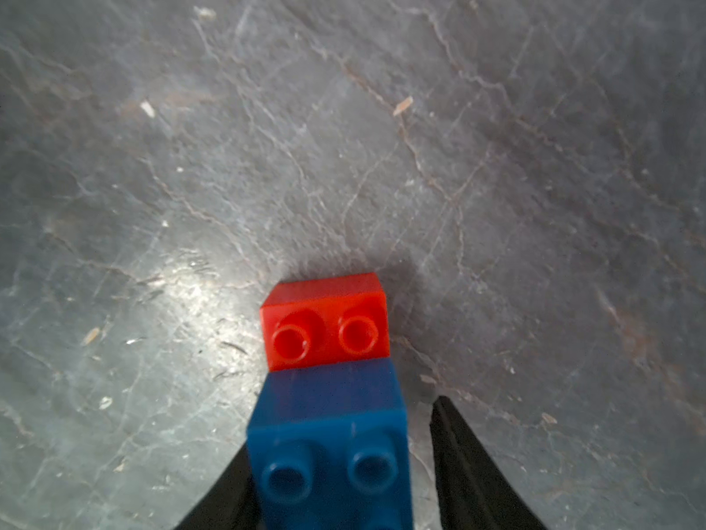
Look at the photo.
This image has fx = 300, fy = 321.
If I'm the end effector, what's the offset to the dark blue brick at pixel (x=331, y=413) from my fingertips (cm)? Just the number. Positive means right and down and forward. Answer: [-0.6, -3.5, -2.2]
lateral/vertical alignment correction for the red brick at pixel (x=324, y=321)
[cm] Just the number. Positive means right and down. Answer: [-0.9, -4.1]
